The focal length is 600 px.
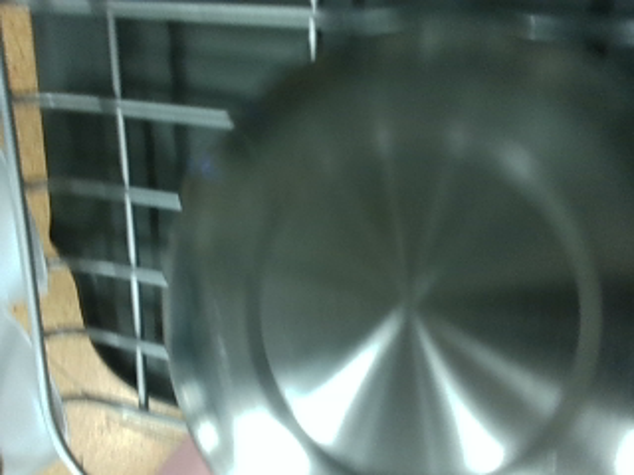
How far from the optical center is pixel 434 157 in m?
0.119

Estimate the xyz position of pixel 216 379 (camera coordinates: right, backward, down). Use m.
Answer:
(-0.025, -0.136, 0.032)

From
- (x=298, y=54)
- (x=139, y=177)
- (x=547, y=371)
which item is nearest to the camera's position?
(x=547, y=371)

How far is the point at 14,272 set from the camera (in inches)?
8.28

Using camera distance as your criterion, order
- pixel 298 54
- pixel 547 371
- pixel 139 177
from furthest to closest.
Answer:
pixel 139 177
pixel 298 54
pixel 547 371

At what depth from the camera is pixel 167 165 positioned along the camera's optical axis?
0.772 feet

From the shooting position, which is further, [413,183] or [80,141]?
[80,141]

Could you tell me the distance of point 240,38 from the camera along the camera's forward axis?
20.8 centimetres

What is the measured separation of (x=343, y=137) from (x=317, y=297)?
0.110ft

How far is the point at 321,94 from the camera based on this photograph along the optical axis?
0.126 m

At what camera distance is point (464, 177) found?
118 mm

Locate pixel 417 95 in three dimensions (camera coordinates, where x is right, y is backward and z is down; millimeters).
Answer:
(18, -120, -28)

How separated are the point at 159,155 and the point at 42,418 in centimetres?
10.7

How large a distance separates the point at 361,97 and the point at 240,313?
5.3 centimetres

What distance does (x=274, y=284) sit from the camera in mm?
129

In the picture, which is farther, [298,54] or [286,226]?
[298,54]

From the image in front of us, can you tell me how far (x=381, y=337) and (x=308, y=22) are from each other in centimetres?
10.8

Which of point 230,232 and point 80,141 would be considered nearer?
point 230,232

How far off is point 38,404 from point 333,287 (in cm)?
15.4

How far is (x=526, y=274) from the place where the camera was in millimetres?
114

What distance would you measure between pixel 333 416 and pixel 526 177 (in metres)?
0.062

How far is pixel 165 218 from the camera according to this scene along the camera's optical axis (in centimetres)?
24.4

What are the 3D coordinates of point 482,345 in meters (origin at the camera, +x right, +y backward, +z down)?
(0.029, -0.115, 0.021)
